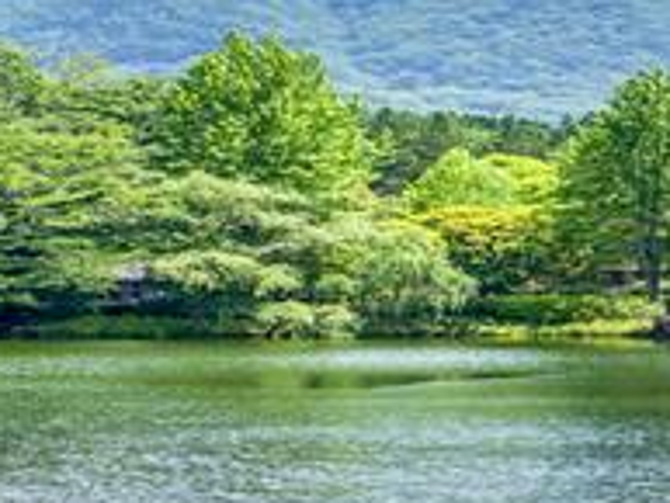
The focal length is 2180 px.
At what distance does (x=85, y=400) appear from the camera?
41486mm

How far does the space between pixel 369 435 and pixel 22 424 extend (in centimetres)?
590

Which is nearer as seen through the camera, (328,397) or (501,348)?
(328,397)

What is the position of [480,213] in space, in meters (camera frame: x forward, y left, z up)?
(73.73, -4.87, 1.27)

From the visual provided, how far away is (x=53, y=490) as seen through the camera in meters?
26.9

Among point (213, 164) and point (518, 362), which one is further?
point (213, 164)

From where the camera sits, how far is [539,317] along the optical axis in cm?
6936

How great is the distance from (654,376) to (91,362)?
48.0 ft

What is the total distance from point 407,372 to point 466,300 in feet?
64.6

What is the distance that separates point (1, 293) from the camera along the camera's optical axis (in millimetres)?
70275

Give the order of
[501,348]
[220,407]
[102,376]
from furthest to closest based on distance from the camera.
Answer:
[501,348] > [102,376] > [220,407]

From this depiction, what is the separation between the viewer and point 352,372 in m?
50.4

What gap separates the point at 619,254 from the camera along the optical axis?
2774 inches

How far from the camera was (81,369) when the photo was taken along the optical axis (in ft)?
170

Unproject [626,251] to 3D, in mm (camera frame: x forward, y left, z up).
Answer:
(70175, -9346, -24)

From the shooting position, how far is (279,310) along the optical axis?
223 feet

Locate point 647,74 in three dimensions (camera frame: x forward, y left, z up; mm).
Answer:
(70498, -10084, 5763)

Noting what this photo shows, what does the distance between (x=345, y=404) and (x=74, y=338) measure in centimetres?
2986

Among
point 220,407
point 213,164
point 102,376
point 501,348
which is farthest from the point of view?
point 213,164

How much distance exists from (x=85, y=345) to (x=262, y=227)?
308 inches

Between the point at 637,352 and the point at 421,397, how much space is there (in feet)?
60.0

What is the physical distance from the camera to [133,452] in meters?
31.2

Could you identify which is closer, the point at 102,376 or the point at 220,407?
the point at 220,407
